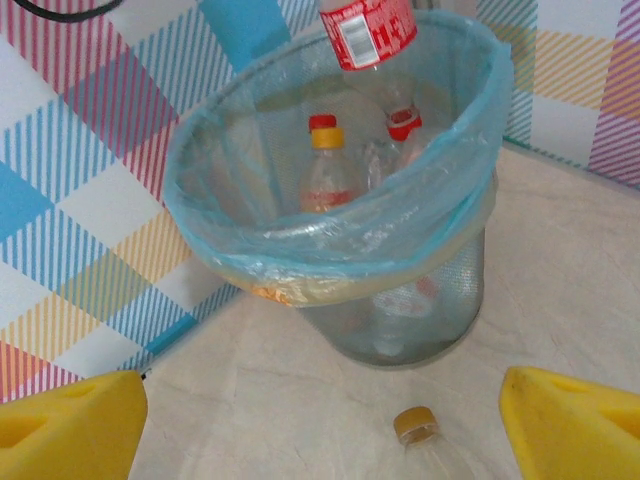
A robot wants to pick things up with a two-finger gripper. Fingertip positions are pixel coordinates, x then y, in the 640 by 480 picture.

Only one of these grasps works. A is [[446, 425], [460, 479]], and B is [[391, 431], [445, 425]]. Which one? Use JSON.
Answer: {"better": "B", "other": "finger_hits_object"}

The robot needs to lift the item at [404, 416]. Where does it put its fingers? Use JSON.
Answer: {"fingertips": [[412, 405], [424, 453]]}

